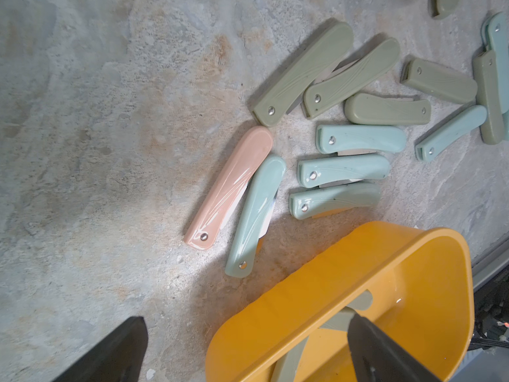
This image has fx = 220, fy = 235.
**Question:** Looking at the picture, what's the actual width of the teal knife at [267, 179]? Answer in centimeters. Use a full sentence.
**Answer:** Measured across, the teal knife at [267, 179] comes to 2.4 centimetres.

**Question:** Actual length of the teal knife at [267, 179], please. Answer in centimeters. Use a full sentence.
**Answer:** From one end to the other, the teal knife at [267, 179] is roughly 9.4 centimetres.

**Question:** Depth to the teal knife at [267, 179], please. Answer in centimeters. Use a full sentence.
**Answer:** The teal knife at [267, 179] is at a depth of 16.7 centimetres.

